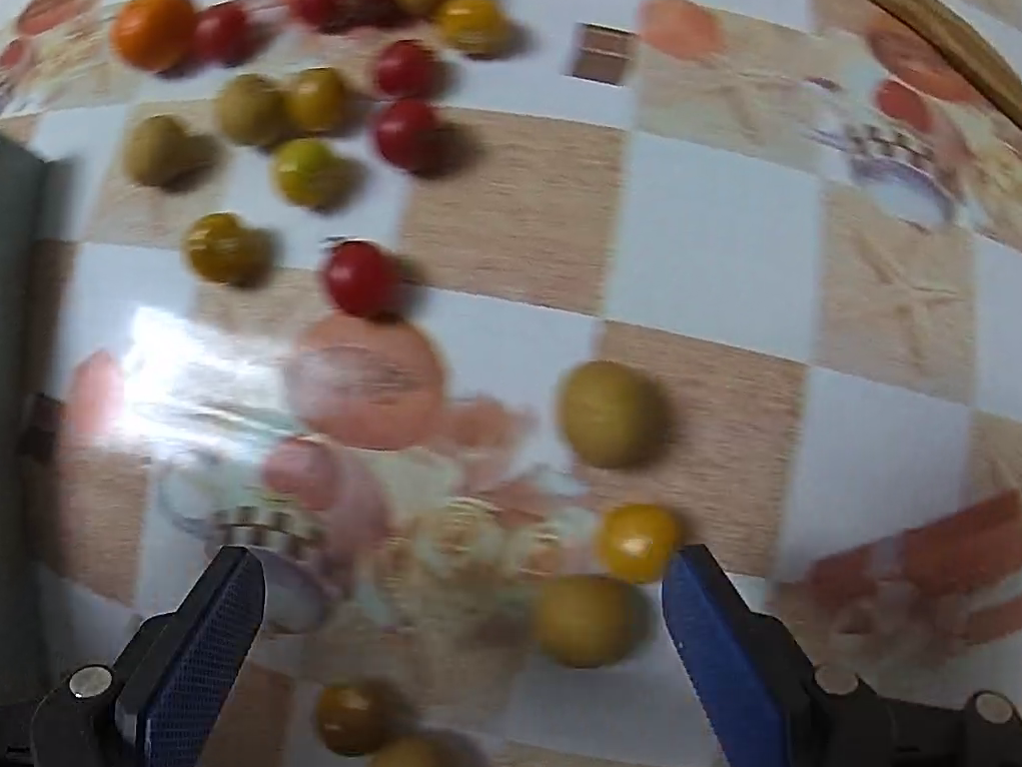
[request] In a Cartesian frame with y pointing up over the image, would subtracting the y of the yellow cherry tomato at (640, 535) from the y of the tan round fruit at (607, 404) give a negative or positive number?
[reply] positive
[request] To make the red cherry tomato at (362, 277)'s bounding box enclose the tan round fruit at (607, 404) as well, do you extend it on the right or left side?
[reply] right
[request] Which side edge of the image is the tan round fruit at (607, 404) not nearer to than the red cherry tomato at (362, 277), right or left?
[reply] left
